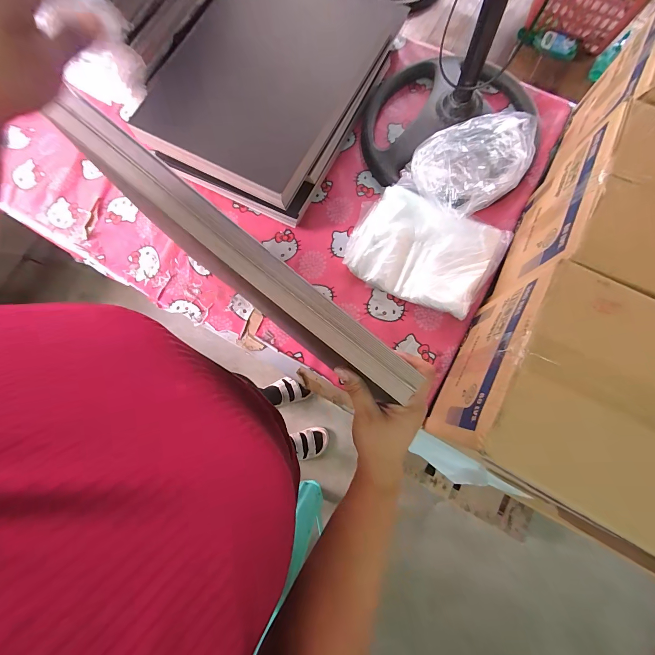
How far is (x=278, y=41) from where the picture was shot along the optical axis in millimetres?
876

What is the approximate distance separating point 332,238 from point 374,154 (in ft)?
0.71

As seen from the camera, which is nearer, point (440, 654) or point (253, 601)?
point (253, 601)

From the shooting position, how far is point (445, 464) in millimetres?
922

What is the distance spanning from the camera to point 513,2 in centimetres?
120.1

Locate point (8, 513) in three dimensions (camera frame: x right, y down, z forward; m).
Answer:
(-0.141, 0.083, 0.138)

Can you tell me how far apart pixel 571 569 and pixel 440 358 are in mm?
1371

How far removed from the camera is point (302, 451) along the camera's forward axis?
4.040 ft

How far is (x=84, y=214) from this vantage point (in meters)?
0.74

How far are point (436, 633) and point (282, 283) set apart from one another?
173.6 cm

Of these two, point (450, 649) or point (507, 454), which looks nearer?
point (507, 454)

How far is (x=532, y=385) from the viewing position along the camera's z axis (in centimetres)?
36.9

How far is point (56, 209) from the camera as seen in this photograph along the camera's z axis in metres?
0.75

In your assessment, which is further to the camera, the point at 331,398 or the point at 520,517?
the point at 520,517

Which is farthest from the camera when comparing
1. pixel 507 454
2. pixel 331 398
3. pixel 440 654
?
pixel 440 654

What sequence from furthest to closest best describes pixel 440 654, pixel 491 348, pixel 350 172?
1. pixel 440 654
2. pixel 350 172
3. pixel 491 348

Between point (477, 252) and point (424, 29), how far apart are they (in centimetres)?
125.2

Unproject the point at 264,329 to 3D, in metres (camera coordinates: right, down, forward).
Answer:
(-0.134, 0.005, 0.668)

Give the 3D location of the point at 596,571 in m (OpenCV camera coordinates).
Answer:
(1.072, 0.972, 1.187)

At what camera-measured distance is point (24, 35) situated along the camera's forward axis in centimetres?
20.9

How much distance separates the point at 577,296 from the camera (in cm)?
38.8

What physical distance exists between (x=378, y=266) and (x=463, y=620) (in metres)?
1.61

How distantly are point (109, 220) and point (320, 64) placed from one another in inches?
28.84
